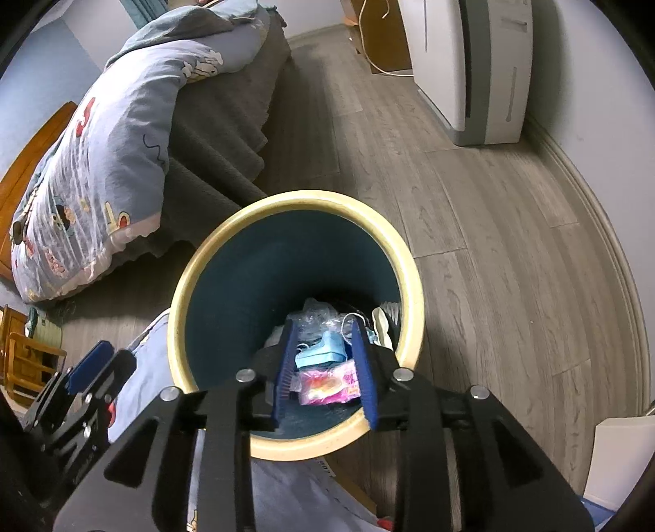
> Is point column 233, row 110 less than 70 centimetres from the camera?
Yes
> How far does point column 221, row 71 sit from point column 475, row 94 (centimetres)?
56.5 centimetres
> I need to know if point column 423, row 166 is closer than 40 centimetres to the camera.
No
